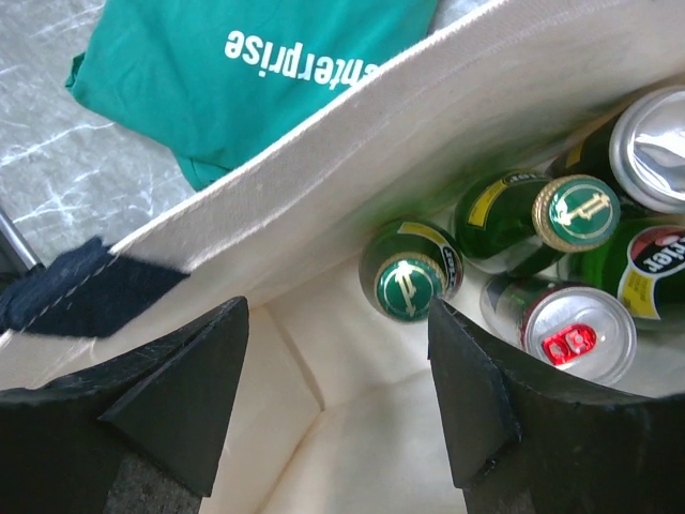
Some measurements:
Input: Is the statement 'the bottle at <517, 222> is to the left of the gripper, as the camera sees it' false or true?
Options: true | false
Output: false
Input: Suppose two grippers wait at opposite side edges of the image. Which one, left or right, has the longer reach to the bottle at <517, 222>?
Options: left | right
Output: left
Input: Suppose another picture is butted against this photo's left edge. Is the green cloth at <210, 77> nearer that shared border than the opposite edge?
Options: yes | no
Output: yes
